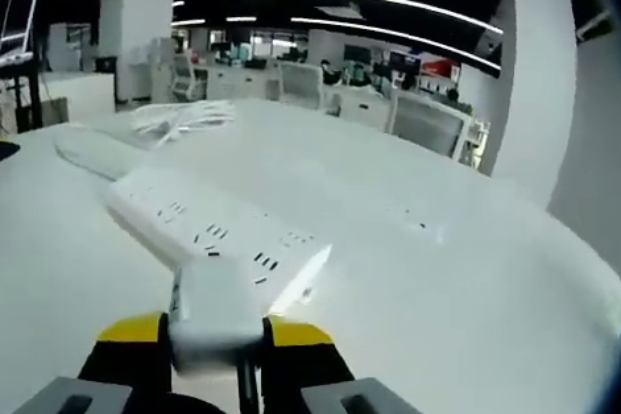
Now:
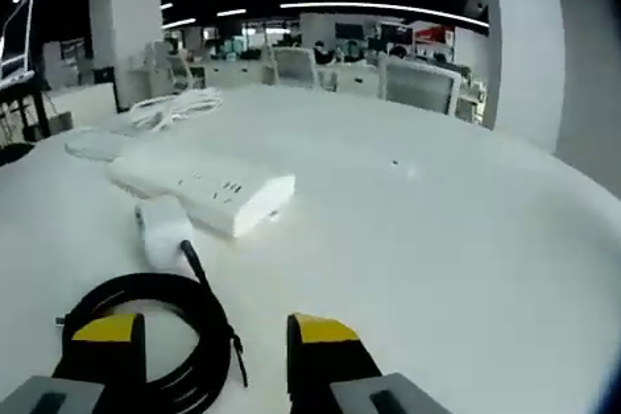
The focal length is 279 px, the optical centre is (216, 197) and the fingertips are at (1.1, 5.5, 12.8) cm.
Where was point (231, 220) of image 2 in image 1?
[266, 309]
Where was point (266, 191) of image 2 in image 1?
[306, 270]
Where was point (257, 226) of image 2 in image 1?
[289, 309]
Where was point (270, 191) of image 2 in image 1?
[309, 269]
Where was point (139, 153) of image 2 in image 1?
[143, 175]
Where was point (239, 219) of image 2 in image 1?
[274, 307]
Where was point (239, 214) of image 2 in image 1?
[276, 302]
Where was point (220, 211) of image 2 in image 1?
[253, 296]
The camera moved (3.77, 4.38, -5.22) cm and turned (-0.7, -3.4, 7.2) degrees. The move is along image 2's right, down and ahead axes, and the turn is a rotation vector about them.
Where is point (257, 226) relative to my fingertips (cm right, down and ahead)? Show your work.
Same point in image 1: (289, 309)
Lens distortion: too large to triangulate
Estimated depth ≈ 23.6 cm
Right of the camera = (x − centre x) × depth / focal length = (257 − 216) × 23.6 / 279 = 3.5 cm
Down from the camera = (y − centre y) × depth / focal length = (226 − 197) × 23.6 / 279 = 2.5 cm
From the fingertips = (right, down, depth) − fingertips = (3.5, 2.5, 23.6) − (1.1, 5.5, 12.8) = (2.4, -3.0, 10.8) cm
Between the fingers? no
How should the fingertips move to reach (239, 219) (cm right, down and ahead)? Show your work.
Same point in image 1: (274, 307)
Lens distortion: too large to triangulate
Estimated depth ≈ 21.3 cm
Right of the camera = (x − centre x) × depth / focal length = (239 − 216) × 21.3 / 279 = 1.8 cm
Down from the camera = (y − centre y) × depth / focal length = (219 − 197) × 21.3 / 279 = 1.7 cm
From the fingertips = (right, down, depth) − fingertips = (1.8, 1.7, 21.3) − (1.1, 5.5, 12.8) = (0.7, -3.8, 8.5) cm
Between the fingers? no
